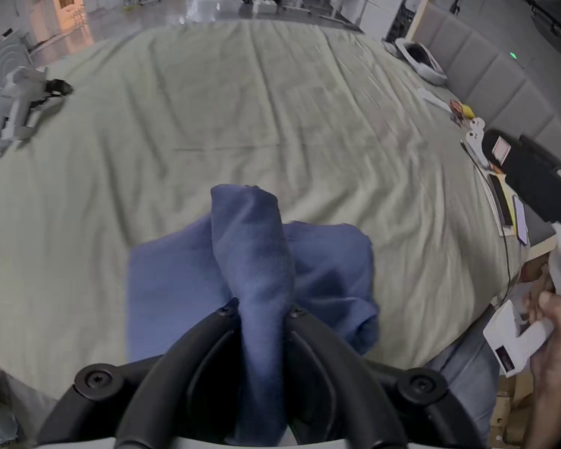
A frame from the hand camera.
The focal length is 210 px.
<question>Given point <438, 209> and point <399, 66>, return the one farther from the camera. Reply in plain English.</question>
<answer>The farther one is point <399, 66>.</answer>
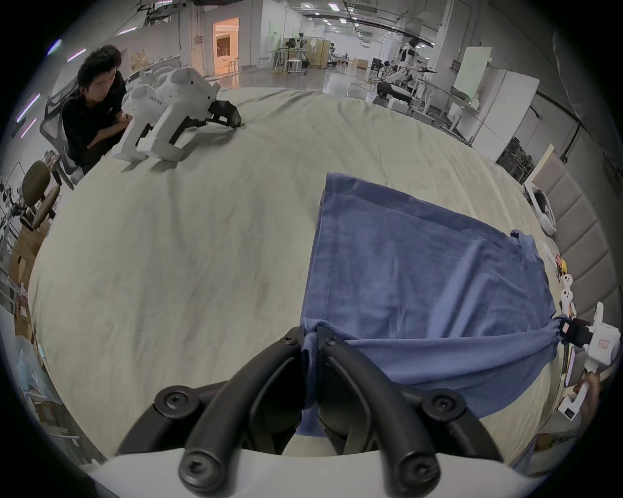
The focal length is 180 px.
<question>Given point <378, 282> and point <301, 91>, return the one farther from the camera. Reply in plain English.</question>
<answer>The farther one is point <301, 91>.</answer>
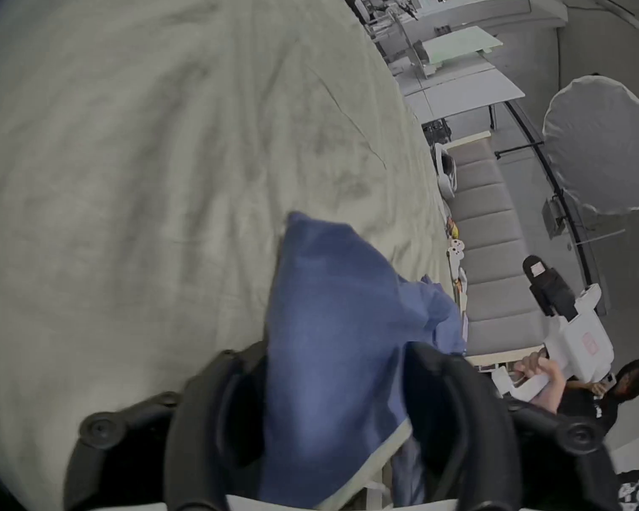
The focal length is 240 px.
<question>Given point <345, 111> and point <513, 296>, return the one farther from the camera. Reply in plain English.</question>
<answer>The farther one is point <513, 296>.</answer>
